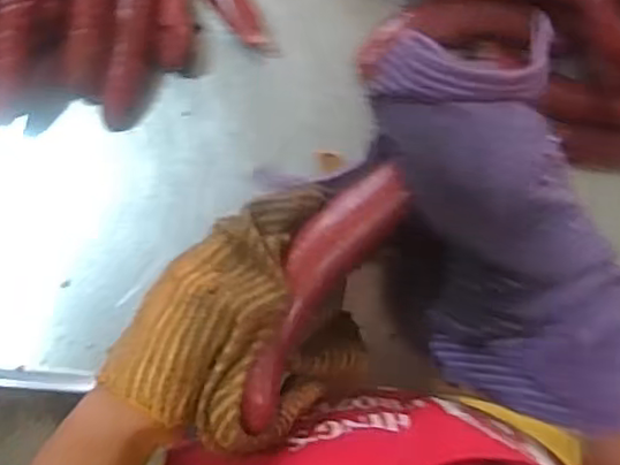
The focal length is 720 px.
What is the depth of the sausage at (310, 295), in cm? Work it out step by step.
Edges: (397, 169), (241, 418)
Real size ≈ 18.4 cm
Apparent size = √((397 − 241)² + (418 − 169)²) = 294 px
Depth = focal length × real size / apparent size = 720 × 18.4 / 294 = 45.1 cm
